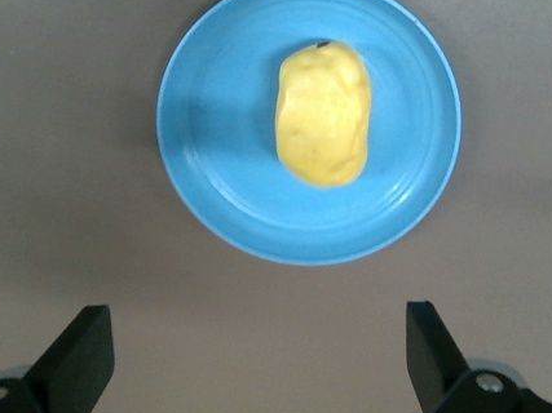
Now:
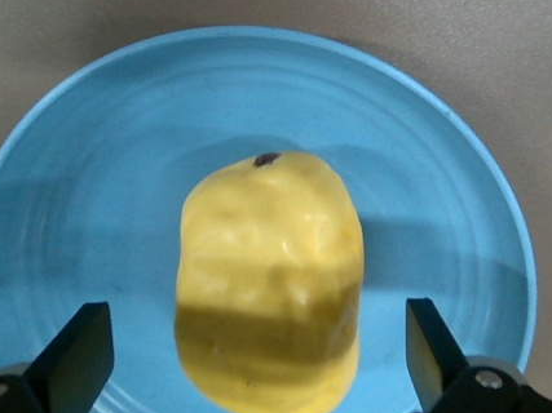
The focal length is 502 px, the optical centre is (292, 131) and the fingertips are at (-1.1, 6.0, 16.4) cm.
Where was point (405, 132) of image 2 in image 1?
[395, 34]
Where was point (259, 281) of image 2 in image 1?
[322, 101]
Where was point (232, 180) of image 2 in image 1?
[307, 52]
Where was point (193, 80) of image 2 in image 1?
[281, 5]
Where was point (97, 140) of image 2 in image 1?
[226, 38]
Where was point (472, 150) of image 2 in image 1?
[429, 43]
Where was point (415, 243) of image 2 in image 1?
[398, 97]
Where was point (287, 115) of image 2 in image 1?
[330, 26]
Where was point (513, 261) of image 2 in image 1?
[450, 105]
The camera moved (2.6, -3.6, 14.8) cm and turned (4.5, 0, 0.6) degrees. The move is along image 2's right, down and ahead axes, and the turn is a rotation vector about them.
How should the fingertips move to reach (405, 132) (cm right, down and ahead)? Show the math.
Match in image 1: (395, 34)
Lens distortion: small
Without the rotation = (395, 34) rotated by (-4.5, 0, -0.6) degrees = (393, 73)
Parallax in y = 73 - 132 = -59 px
Pixels from centre = 73 - 131 = -58 px
Depth = (focal length * move down - pixels from centre * move ahead) / parallax = (502 * (-3.6) - (-58) * 14.8) / (-59) = (-1807.2 - (-858.4)) / (-59) = -948.8 / (-59) = 16.1 cm
Right of the camera = (x - centre x) * depth / focal length = (405 - 292) * 16.1 / 502 = 3.6 cm
Down from the camera = (y - centre y) * depth / focal length = (132 - 131) * 16.1 / 502 = 0.0 cm
From the fingertips = (right, down, depth) - fingertips = (3.6, 0.0, 16.1) - (-1.1, 6.0, 16.4) = (4.7, -6.0, -0.3) cm
Between the fingers? no
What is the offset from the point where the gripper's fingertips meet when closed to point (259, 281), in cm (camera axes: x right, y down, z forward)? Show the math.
Match in image 1: (322, 101)
Lens distortion: small
Without the rotation = (322, 101) rotated by (-4.5, 0, -0.6) degrees = (322, 140)
Parallax in y = 140 - 281 = -141 px
Pixels from centre = 140 - 131 = 9 px
Depth = (focal length * move down - pixels from centre * move ahead) / parallax = (502 * (-3.6) - 9 * 14.8) / (-141) = (-1807.2 - 133.2) / (-141) = -1940.4 / (-141) = 13.8 cm
Right of the camera = (x - centre x) * depth / focal length = (259 - 292) * 13.8 / 502 = -0.9 cm
Down from the camera = (y - centre y) * depth / focal length = (281 - 131) * 13.8 / 502 = 4.1 cm
From the fingertips = (right, down, depth) - fingertips = (-0.9, 4.1, 13.8) - (-1.1, 6.0, 16.4) = (0.2, -1.9, -2.6) cm
Between the fingers? no
